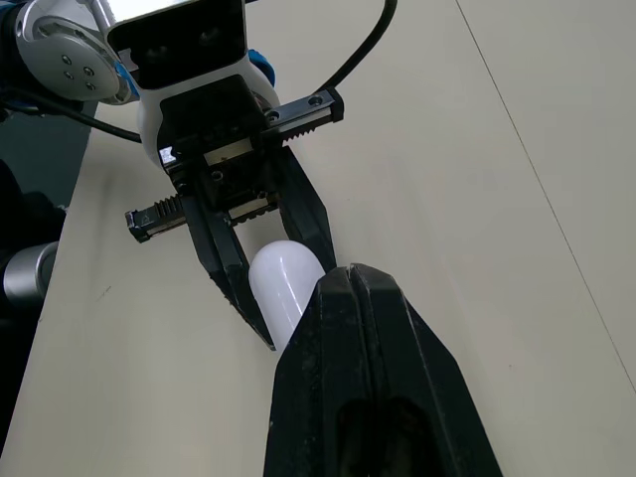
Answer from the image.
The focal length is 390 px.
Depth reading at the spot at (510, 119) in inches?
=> About 14.0 inches
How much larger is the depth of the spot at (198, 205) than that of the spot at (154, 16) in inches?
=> About 1.6 inches
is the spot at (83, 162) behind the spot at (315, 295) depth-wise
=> Yes
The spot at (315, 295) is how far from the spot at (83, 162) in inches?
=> About 12.8 inches
